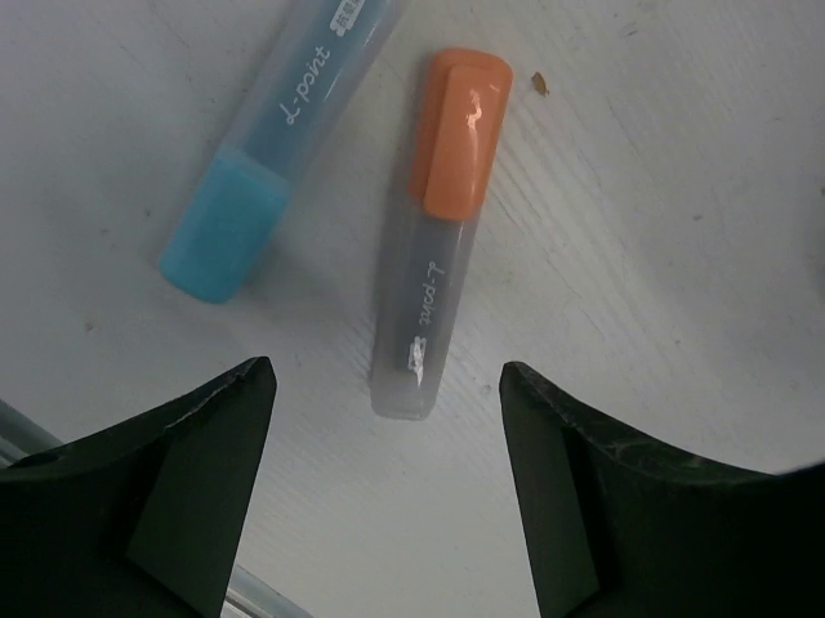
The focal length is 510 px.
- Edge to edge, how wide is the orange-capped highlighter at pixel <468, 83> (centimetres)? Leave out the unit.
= 2.2
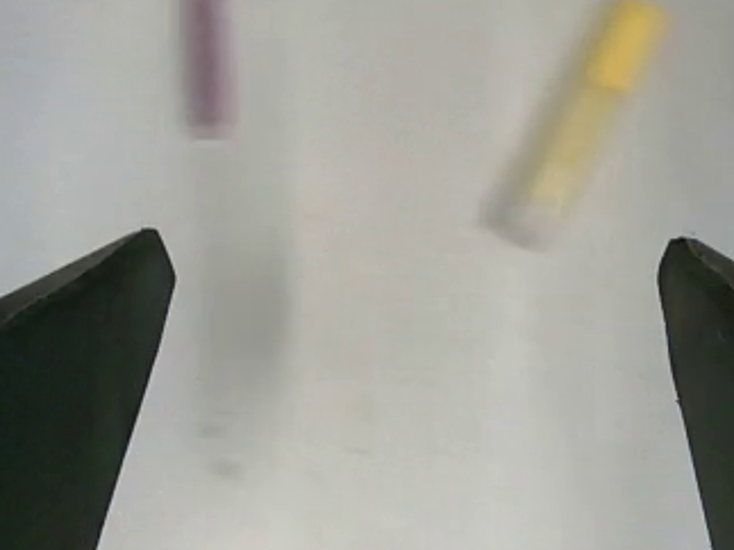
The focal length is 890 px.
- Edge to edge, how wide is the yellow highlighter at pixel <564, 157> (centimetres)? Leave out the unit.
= 2.4
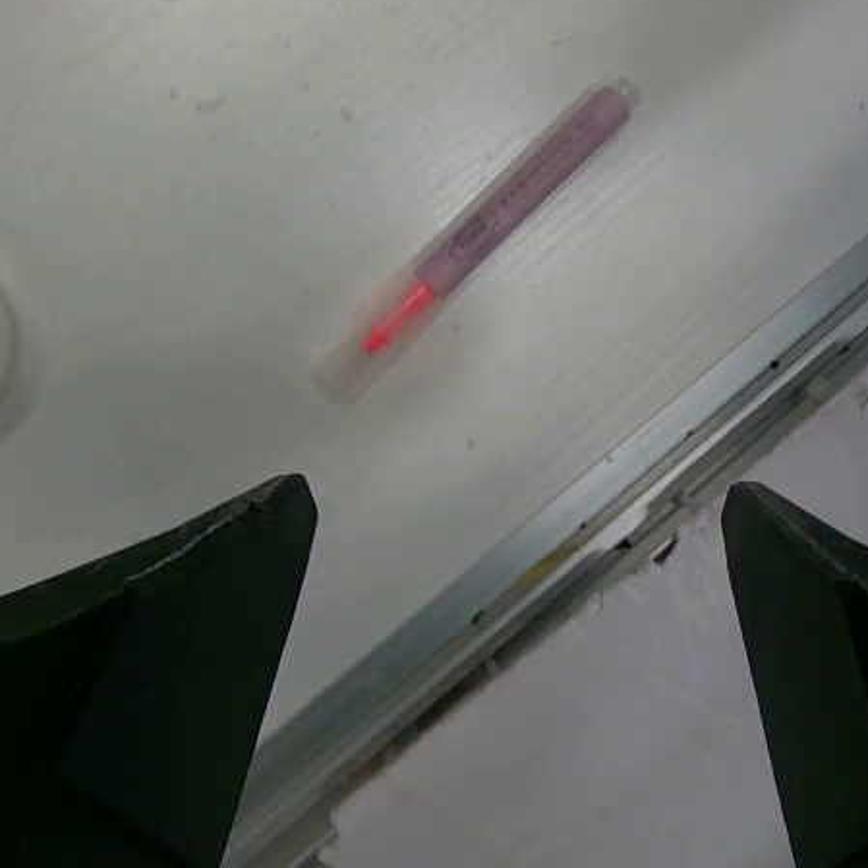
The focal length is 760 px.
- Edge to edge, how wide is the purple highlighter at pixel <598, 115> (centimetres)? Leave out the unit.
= 1.3
